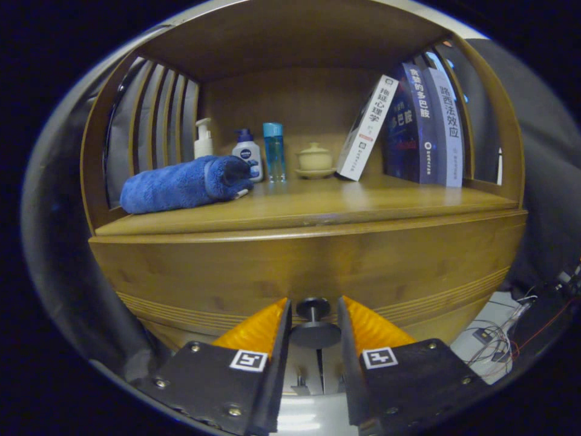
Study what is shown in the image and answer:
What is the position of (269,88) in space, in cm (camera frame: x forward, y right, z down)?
(40.7, -6.9, -38.6)

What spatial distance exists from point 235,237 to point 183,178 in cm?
12.6

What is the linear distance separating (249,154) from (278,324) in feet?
1.26

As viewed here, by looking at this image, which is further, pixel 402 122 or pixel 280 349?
pixel 402 122

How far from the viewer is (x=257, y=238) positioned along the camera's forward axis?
13.1 cm

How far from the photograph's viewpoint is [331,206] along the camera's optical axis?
0.515ft

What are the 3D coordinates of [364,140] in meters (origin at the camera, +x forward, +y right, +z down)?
(0.288, 0.118, -0.148)

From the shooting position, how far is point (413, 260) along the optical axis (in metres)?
0.13

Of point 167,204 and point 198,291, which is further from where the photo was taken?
point 167,204

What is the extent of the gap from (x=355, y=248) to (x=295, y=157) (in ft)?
1.27

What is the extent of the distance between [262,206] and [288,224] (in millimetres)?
50

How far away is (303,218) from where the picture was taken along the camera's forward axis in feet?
0.45

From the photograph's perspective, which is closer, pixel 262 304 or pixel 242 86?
pixel 262 304

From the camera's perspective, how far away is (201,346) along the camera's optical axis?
0.215 ft

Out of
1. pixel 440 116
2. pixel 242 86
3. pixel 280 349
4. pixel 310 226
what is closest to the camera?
pixel 280 349

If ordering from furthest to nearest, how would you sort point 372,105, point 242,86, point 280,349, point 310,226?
point 242,86
point 372,105
point 310,226
point 280,349

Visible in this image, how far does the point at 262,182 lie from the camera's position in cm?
42.5

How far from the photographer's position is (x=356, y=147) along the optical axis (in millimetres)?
295

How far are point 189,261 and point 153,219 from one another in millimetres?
89

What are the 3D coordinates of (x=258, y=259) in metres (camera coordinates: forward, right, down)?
(0.134, -0.023, 0.033)

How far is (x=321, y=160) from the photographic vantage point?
1.189 feet

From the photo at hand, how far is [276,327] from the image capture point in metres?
0.10

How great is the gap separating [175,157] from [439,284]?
0.50 metres
